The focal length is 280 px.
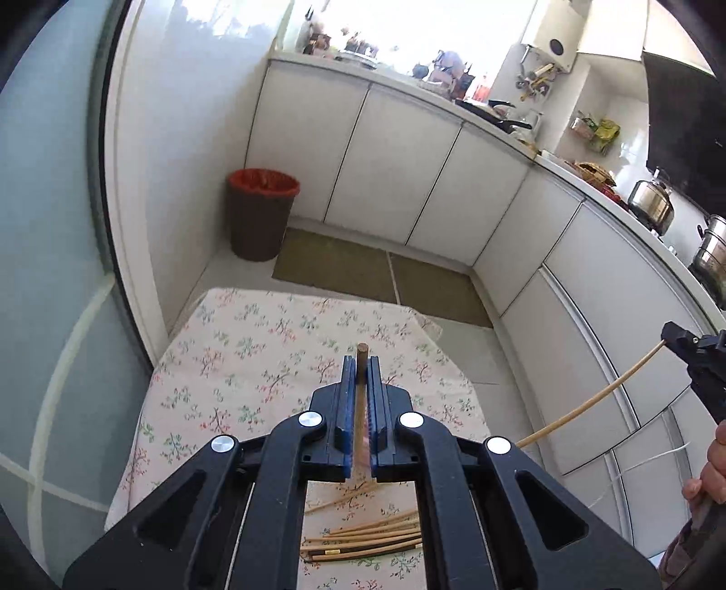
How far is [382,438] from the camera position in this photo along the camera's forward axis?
0.078 metres

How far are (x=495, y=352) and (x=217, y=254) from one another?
3.991ft

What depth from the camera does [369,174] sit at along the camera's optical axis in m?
1.084

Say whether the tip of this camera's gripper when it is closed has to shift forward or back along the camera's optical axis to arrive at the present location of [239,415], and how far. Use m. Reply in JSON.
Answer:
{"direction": "forward", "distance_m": 0.233}

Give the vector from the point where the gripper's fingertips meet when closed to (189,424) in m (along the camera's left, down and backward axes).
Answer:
(0.253, 0.151, -0.188)

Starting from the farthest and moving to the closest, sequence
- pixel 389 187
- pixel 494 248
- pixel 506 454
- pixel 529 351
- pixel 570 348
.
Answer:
pixel 494 248, pixel 389 187, pixel 529 351, pixel 570 348, pixel 506 454

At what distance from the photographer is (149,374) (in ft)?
1.186

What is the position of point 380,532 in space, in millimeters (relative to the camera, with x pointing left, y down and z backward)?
(-25, 335, -293)

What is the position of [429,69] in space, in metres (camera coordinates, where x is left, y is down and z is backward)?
(-0.381, -1.309, -1.181)

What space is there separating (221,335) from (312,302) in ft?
0.661

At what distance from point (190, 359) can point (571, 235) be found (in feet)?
3.858

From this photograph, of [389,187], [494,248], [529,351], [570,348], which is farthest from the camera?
[494,248]

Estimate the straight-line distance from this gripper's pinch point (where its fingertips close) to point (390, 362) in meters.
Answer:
0.422

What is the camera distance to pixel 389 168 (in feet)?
3.498

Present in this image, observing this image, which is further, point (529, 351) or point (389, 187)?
point (389, 187)

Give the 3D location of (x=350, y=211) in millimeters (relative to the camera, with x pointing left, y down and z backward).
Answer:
(54, -378, -1200)

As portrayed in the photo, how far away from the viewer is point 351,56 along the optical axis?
3.432 ft

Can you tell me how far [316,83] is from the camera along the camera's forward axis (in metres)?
0.808

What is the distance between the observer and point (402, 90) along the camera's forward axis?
83.3cm

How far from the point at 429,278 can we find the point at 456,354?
0.454 metres

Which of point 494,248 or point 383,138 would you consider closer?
point 383,138

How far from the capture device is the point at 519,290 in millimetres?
1051

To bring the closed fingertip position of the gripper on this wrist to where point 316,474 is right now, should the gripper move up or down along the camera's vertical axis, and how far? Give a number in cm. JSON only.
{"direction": "down", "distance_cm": 1.7}

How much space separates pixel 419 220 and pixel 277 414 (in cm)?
108.0

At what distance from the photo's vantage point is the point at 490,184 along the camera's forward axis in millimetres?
1107

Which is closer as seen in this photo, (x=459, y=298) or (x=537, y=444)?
(x=537, y=444)

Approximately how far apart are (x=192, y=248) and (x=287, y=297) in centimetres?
42.7
